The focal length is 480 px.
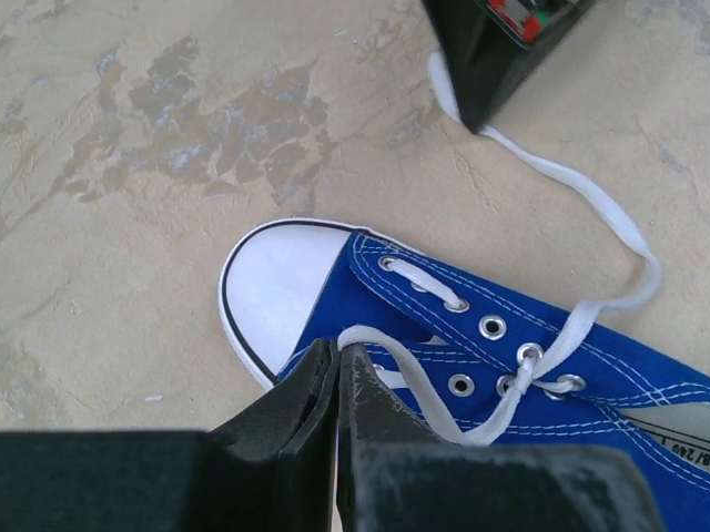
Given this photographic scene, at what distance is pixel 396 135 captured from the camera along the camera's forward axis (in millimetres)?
264

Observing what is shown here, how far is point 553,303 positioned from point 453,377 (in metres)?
0.08

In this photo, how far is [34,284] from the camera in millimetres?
275

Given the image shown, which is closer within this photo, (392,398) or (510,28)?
(392,398)

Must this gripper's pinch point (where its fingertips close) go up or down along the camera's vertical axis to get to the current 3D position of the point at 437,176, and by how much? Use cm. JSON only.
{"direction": "up", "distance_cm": 7.4}

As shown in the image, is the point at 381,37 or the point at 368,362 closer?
the point at 368,362

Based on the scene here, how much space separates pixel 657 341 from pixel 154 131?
29.6 cm

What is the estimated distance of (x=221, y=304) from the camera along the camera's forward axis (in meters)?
0.21

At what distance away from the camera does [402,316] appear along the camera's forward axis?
18.8cm

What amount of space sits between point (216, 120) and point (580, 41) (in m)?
0.21

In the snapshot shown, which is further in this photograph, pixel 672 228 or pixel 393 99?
pixel 393 99

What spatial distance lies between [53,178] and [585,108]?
1.026ft

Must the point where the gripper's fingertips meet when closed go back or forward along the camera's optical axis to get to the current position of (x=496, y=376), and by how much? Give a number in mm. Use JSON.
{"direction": "forward", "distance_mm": 24}

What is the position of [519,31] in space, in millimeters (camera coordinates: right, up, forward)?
(57, 82, 164)

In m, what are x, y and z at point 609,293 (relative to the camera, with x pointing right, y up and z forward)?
(0.119, -0.013, 0.218)

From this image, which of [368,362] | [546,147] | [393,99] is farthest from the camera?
[393,99]

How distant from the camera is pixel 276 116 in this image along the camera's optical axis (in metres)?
0.28

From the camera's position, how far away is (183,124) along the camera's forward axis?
29.2 cm

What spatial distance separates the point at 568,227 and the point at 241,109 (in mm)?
197

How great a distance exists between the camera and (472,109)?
23.4cm

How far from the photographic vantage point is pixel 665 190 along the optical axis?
0.749 ft

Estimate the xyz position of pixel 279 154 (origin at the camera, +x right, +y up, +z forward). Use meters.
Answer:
(-0.043, 0.063, 0.273)

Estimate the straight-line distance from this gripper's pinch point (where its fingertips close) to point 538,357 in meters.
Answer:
0.07

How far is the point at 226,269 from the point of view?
0.21 meters

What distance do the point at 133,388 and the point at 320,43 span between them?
0.737ft

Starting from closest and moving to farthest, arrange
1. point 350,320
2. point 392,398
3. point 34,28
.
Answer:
point 392,398
point 350,320
point 34,28

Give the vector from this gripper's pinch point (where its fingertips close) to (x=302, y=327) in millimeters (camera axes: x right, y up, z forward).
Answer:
(-17, 1, 49)
